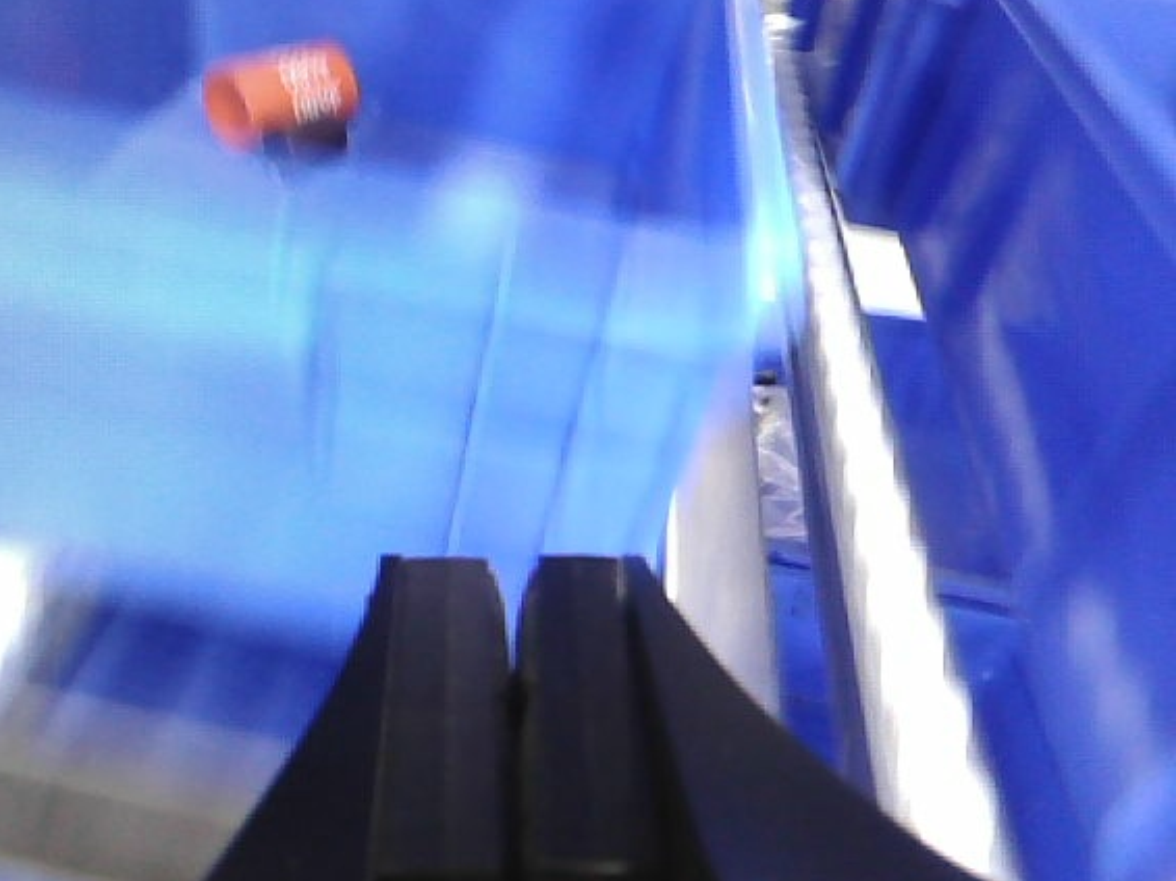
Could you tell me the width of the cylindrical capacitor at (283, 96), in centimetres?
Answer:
About 5.2 centimetres
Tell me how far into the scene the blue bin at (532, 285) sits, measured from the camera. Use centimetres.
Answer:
About 24.6 centimetres
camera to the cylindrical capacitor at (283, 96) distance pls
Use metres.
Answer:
About 0.579 metres
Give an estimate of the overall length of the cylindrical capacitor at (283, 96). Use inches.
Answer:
About 3.5 inches
